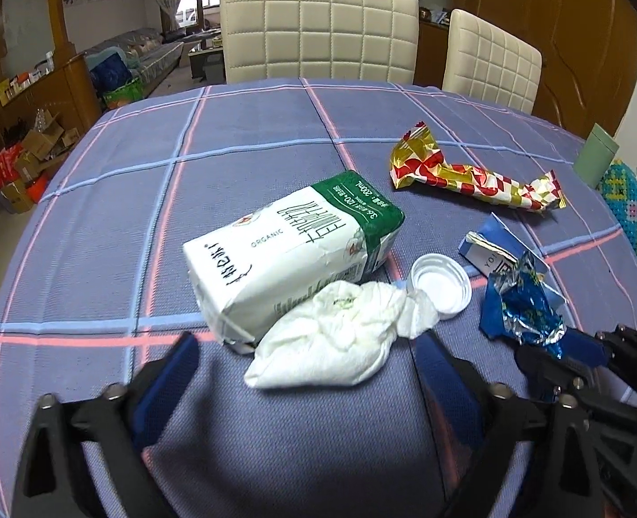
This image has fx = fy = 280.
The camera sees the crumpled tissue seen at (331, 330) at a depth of 11 cm.
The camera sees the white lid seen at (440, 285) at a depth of 16 cm.
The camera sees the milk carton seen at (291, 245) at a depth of 12 cm.
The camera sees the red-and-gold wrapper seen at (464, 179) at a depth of 21 cm.
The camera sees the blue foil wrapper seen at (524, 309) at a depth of 12 cm.
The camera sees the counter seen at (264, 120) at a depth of 27 cm.
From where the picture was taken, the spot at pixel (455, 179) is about 20 cm away.
